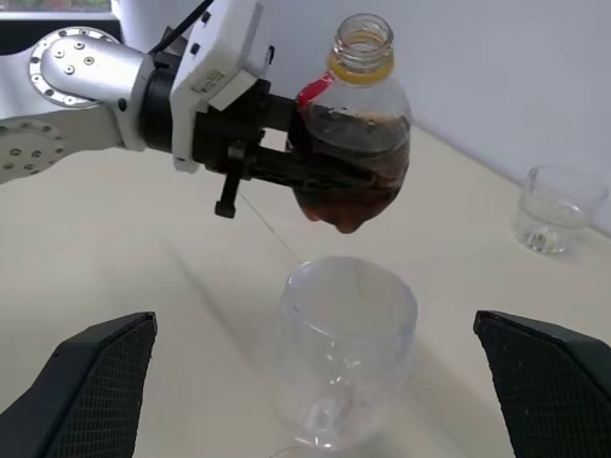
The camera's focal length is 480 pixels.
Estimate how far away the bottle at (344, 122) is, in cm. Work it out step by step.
True size: about 5.8 cm
Edges: (303, 122), (410, 124)
Size in pixels = sqrt((410 - 303)^2 + (124 - 122)^2) = 107 px
Distance = focal length * true size / size in pixels = 480 * 5.8 / 107 = 26.0 cm
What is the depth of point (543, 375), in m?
0.079
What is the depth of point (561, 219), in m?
0.537
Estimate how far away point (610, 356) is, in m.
0.073
